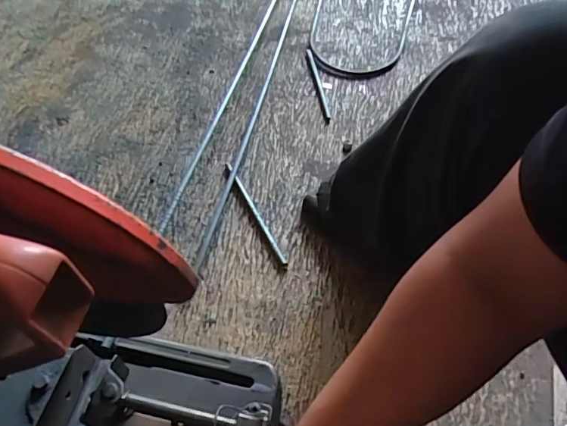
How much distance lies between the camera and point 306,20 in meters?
1.179

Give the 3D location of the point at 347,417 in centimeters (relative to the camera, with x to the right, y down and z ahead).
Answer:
(5.0, 16.2, 35.2)

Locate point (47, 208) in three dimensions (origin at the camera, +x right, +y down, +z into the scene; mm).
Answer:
(-152, -3, 272)

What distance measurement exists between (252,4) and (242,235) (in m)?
0.759

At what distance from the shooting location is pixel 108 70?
1045mm

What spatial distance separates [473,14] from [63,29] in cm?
109.4

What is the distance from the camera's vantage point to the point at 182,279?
0.336 metres

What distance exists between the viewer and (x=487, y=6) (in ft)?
4.057

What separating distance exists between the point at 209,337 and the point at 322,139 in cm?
46.7

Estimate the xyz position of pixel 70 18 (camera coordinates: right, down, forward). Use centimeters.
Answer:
(-59.0, -53.6, 117.7)

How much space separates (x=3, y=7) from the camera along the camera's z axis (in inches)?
48.11

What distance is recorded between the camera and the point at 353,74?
41.04 inches

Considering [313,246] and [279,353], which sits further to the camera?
[313,246]

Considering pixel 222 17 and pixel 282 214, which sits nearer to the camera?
pixel 282 214

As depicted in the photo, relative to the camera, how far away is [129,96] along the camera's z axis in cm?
98.4

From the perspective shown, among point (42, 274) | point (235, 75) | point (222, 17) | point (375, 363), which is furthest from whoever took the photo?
point (222, 17)

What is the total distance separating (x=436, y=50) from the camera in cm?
110.5

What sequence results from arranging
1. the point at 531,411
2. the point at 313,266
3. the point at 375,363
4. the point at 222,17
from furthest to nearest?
1. the point at 222,17
2. the point at 313,266
3. the point at 531,411
4. the point at 375,363

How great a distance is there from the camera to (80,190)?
0.273 meters

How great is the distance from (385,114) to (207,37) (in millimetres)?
504

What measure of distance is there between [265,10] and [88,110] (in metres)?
0.560

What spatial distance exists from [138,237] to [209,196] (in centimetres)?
52.6

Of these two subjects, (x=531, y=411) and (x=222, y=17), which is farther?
(x=222, y=17)
